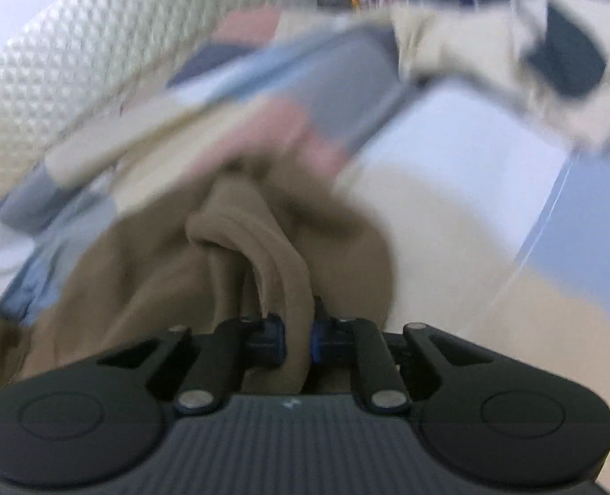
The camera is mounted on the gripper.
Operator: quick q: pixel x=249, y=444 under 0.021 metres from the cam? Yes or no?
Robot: no
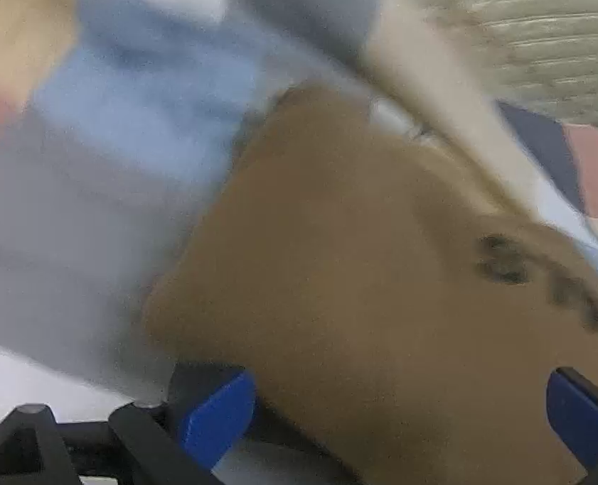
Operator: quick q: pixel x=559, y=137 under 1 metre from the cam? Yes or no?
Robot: yes
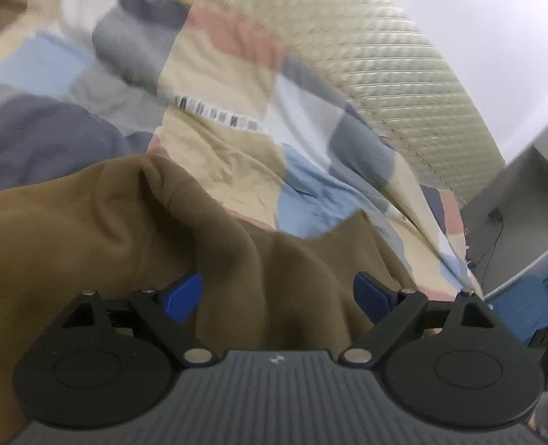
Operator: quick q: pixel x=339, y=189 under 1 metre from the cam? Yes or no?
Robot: yes
